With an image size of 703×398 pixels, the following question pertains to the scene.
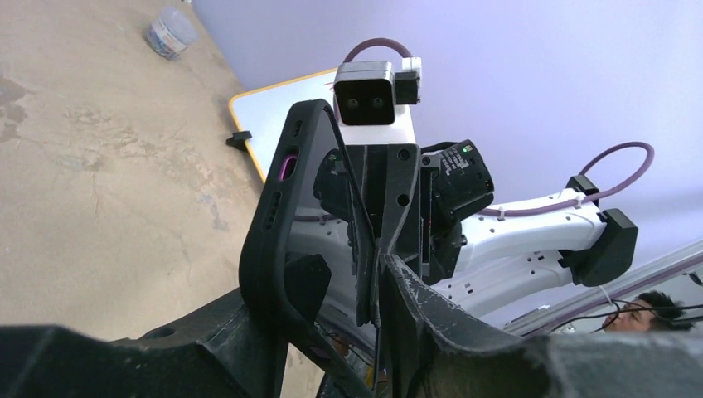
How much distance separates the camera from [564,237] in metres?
0.404

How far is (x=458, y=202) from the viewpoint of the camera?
324 millimetres

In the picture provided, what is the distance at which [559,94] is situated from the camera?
0.695m

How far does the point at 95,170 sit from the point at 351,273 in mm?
318

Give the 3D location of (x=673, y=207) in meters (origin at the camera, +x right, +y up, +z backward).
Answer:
(0.631, -0.010, -0.701)

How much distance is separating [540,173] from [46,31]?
2.639ft

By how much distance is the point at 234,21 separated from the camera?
791 millimetres

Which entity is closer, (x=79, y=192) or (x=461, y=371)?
(x=461, y=371)

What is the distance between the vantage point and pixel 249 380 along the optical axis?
0.079m

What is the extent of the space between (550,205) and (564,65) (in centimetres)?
42.2

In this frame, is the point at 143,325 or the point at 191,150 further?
the point at 191,150

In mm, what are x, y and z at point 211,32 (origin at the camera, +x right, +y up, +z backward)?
(-330, 387, -806)

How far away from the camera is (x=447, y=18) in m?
0.705

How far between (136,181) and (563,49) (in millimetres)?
750

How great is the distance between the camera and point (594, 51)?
2.193 feet

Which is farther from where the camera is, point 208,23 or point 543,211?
point 208,23

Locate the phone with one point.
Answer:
(362, 232)

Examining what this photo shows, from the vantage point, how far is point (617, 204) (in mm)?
719
